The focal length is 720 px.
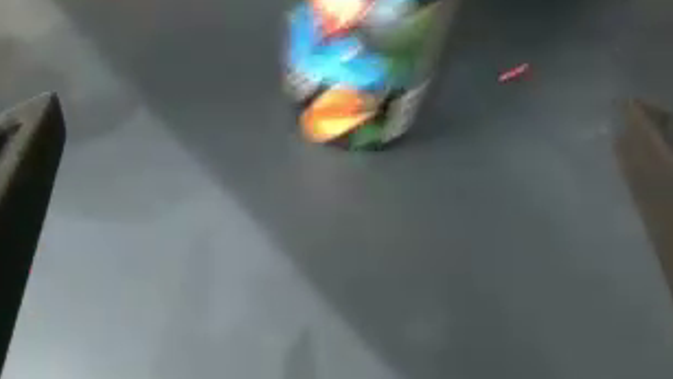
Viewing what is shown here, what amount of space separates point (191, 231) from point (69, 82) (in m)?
0.110

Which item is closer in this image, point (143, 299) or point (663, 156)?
point (663, 156)

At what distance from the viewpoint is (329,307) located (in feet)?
1.052

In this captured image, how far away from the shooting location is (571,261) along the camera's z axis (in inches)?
14.02

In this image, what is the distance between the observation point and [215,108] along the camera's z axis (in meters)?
0.369

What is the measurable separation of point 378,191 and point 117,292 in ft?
0.435

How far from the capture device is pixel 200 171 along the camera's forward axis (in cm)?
34.7

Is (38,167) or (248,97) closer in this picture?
(38,167)

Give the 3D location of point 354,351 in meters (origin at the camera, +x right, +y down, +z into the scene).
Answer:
(0.007, 0.069, 0.312)

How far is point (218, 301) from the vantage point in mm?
313

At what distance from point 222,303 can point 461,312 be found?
107 mm

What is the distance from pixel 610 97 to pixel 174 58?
22.4 cm

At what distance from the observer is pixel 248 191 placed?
0.345 meters

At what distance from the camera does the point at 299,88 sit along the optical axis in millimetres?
334

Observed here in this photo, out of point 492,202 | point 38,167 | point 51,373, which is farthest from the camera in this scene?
point 492,202

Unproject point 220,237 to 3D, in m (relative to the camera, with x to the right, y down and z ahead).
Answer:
(-0.054, 0.022, 0.330)

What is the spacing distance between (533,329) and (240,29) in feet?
0.722

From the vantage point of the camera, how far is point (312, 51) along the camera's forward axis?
0.307 meters

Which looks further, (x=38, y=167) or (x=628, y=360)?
(x=628, y=360)

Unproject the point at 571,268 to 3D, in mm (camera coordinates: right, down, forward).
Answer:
(112, 37, 355)

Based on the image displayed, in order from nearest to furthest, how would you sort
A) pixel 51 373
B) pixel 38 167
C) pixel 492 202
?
1. pixel 38 167
2. pixel 51 373
3. pixel 492 202

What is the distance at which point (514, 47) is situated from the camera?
38.1 centimetres

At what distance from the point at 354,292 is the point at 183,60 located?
0.518ft
